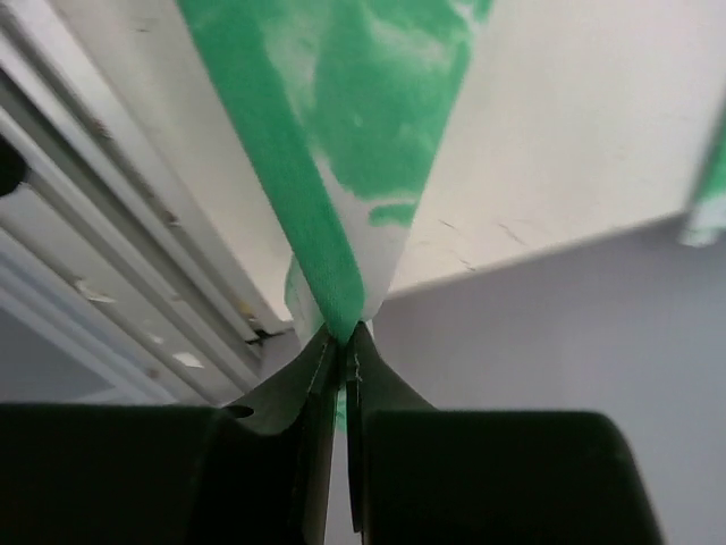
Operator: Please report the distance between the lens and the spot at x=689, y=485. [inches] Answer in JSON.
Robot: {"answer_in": 8.1}
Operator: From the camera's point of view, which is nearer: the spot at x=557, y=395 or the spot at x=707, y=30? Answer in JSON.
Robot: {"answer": "spot at x=707, y=30"}
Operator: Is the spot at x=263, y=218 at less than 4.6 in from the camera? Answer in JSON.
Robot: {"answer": false}
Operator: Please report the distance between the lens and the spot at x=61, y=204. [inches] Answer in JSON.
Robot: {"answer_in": 8.0}
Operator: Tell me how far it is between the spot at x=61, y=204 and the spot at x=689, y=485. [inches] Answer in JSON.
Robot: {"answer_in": 12.6}
